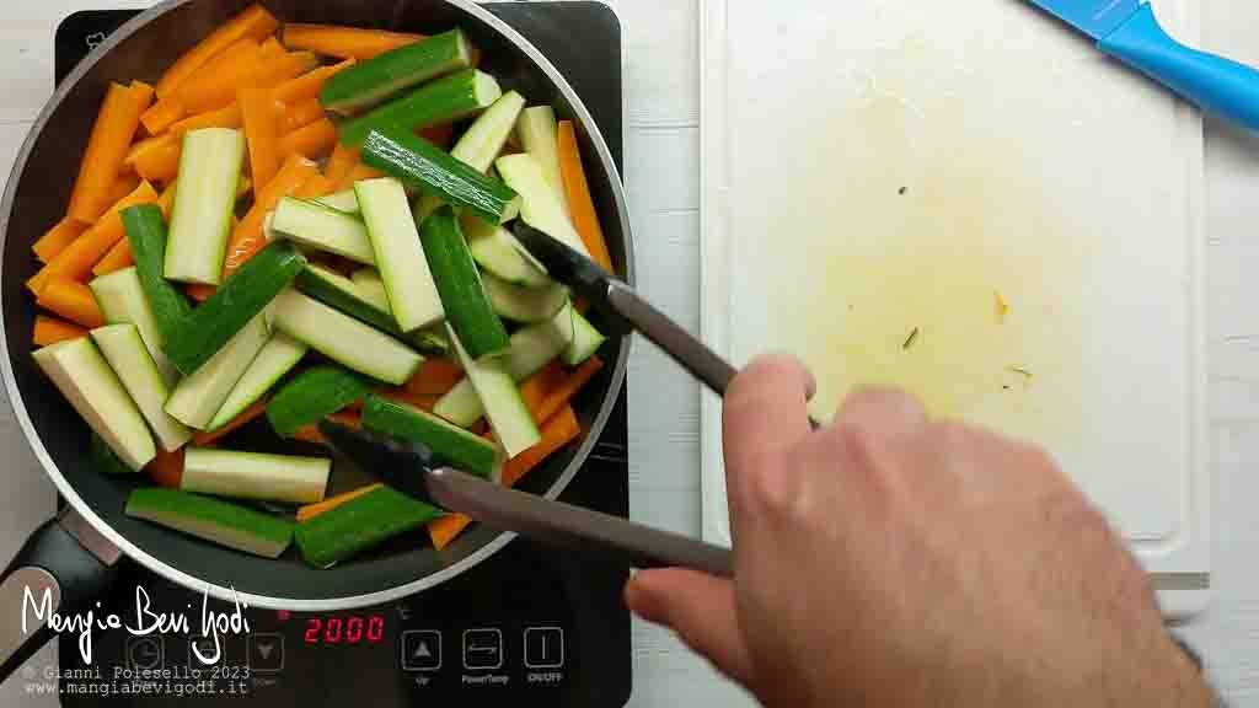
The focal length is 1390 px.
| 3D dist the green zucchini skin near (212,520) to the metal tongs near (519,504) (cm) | 21 |
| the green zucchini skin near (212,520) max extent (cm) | 8 |
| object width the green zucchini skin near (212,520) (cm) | 2 |
